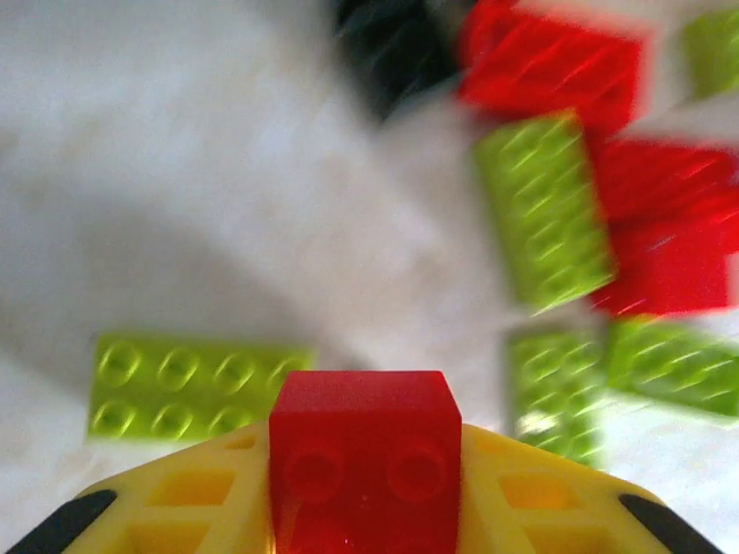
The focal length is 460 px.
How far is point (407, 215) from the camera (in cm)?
16.7
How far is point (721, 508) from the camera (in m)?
0.197
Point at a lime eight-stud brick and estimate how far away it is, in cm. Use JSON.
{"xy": [555, 380], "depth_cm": 16.9}
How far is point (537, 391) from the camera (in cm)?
16.8
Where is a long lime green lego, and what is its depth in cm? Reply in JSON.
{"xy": [535, 167], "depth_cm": 15.5}
